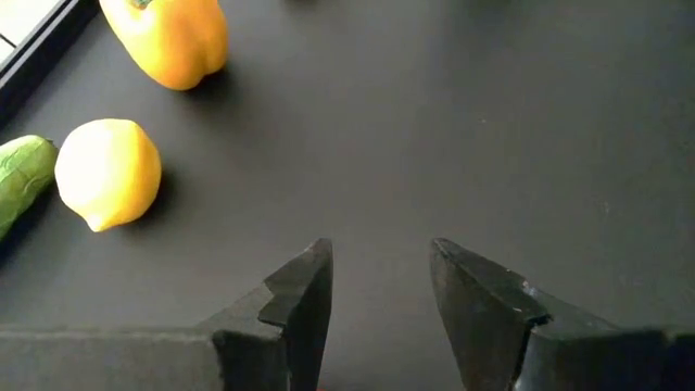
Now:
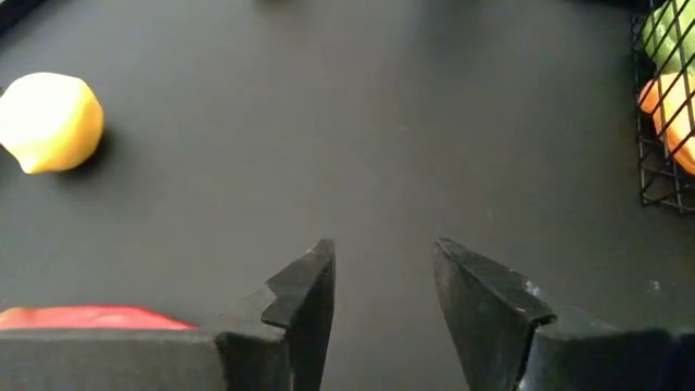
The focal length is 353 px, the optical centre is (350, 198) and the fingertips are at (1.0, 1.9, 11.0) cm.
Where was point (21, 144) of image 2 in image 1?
[84, 203]
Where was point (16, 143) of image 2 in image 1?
[80, 203]
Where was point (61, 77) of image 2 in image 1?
[113, 122]
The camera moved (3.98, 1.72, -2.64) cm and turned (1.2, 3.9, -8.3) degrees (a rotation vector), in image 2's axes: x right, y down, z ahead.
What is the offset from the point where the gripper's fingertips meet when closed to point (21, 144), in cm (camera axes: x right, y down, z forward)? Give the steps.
Same point in image 1: (84, 203)
Lens distortion: small, but the shift is too small to rely on once the turn is undone
Depth by eye ~ 21.4 cm
Right of the camera ~ -20.2 cm
Down from the camera ~ -3.3 cm
From the fingertips = (right, down, depth) - fingertips = (-20.2, -3.3, 21.4) - (1.0, 1.9, 11.0) = (-21.2, -5.2, 10.4) cm
Between the fingers? no
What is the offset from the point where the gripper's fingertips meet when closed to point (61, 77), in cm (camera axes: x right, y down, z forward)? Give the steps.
Same point in image 1: (113, 122)
Lens distortion: small
With the camera's turn undone = (113, 122) rotated by (-1.2, -3.9, 8.3) degrees = (92, 90)
Parallax in x = 92 - 61 = 31 px
Pixels from centre = 92 - 350 = -258 px
Depth = (focal length * move right - pixels from centre * move ahead) / parallax = (353 * 3.98 - (-258) * (-2.64)) / 31 = (1404.94 - 681.12) / 31 = 723.82 / 31 = 23.3 cm
Right of the camera ~ -19.4 cm
Down from the camera ~ -8.1 cm
From the fingertips = (right, down, depth) - fingertips = (-19.4, -8.1, 23.3) - (1.0, 1.9, 11.0) = (-20.4, -10.0, 12.3) cm
Between the fingers? no
